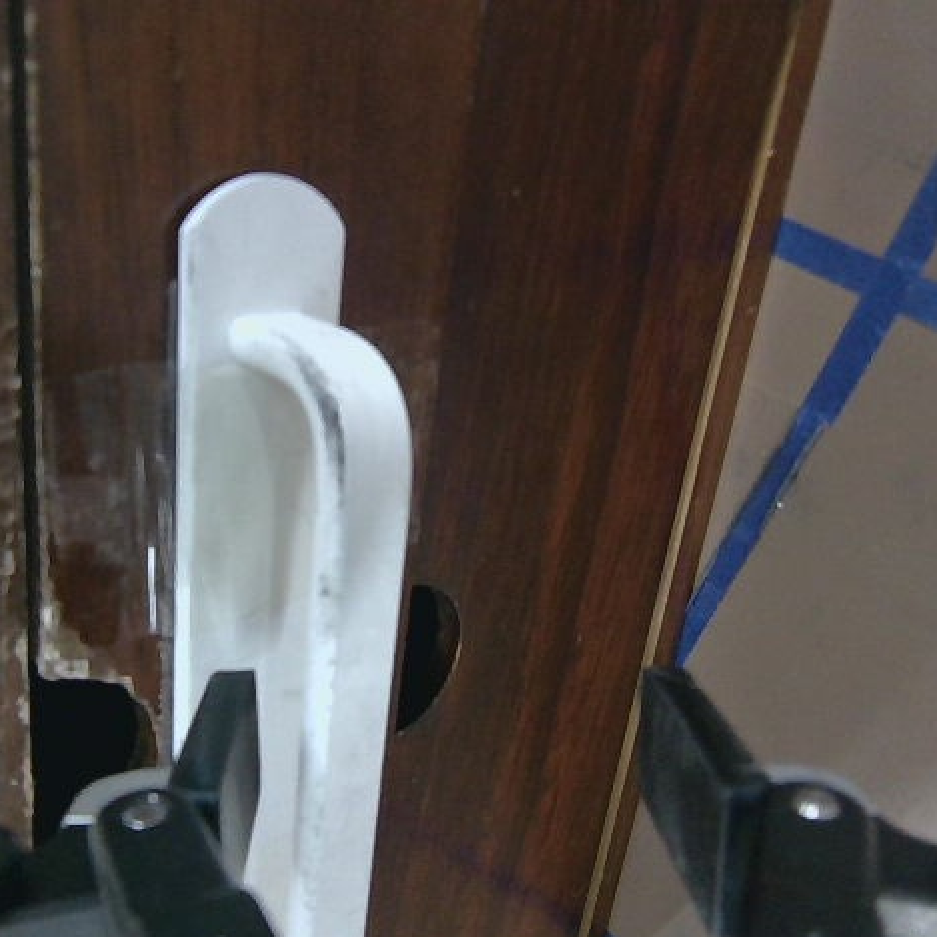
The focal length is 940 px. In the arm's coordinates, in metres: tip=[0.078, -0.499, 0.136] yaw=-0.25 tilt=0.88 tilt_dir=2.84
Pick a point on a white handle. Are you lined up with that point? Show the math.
White handle: pixel (295, 445)
Where the gripper would land if lowered straight down: (447, 704)
Offset right in the picture ~ -0.019 m
Offset up in the picture ~ 0.044 m
Picture right, in the arm's axes = (cos(yaw), sin(yaw)) = (cos(-0.25), sin(-0.25)) = (0.969, -0.247)
Picture up, in the arm's axes = (-sin(yaw), cos(yaw)) = (0.247, 0.969)
Move = offset right * picture right + offset up * picture up = -0.019 * (0.969, -0.247) + 0.044 * (0.247, 0.969) = (-0.008, 0.047) m
Goal = tip + move = (0.078, -0.499) + (-0.008, 0.047) = (0.070, -0.452) m
Distance to move = sqrt((-0.008)**2 + 0.047**2) = 0.048 m
Lined up (within 0.02 m)? 0.048 >= 0.02, so no
